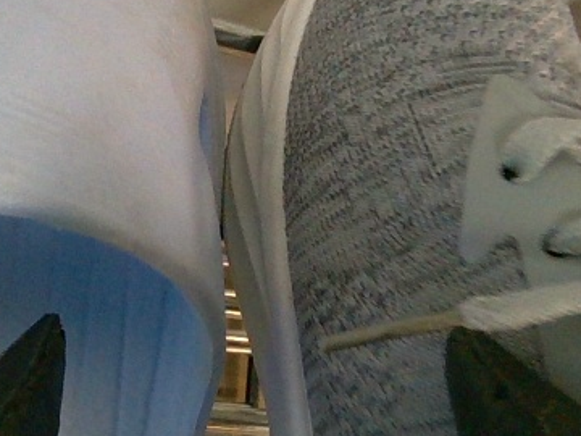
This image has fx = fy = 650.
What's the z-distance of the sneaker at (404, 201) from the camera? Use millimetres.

Close to 123 mm.

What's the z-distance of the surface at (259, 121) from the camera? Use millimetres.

Close to 156 mm.

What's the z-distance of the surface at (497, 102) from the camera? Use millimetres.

Close to 123 mm.

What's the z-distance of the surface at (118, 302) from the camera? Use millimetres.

Close to 138 mm.

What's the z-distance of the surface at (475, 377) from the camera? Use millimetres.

Close to 94 mm.

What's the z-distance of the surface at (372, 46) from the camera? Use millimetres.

Close to 143 mm.

